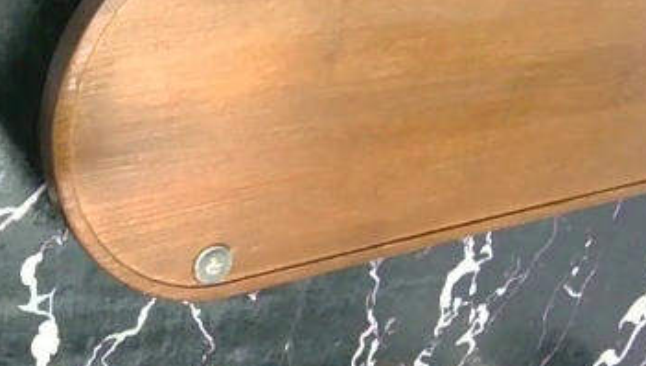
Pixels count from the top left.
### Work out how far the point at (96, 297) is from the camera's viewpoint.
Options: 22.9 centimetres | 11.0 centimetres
22.9 centimetres

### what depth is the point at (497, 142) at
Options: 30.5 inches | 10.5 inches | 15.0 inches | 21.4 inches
10.5 inches

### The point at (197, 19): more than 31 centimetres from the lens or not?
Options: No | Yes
No

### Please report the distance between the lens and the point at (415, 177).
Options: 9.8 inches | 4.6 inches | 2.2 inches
9.8 inches

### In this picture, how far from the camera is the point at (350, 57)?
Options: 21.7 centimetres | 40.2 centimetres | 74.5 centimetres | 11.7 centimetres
21.7 centimetres

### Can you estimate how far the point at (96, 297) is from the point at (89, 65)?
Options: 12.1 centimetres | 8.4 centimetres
8.4 centimetres

